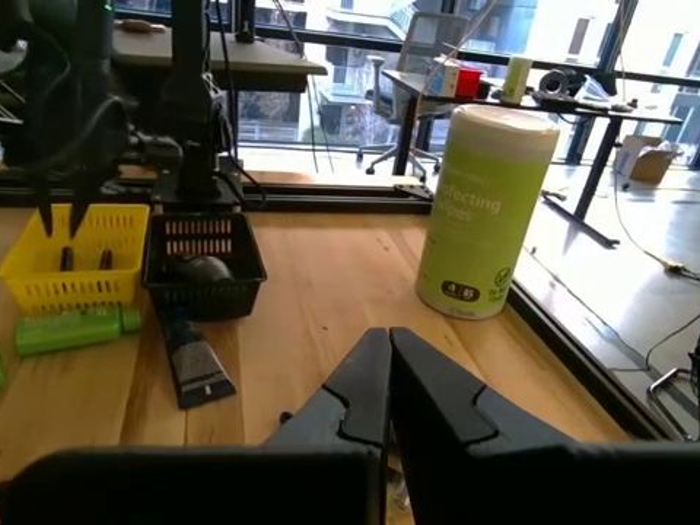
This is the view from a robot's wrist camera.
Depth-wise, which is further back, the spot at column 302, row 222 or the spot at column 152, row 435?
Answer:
spot at column 302, row 222
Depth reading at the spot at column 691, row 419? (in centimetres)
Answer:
161.3
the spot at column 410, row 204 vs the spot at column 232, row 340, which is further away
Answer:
spot at column 410, row 204
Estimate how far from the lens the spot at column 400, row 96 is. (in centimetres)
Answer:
276.8
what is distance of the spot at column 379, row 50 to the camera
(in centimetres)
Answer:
337.4
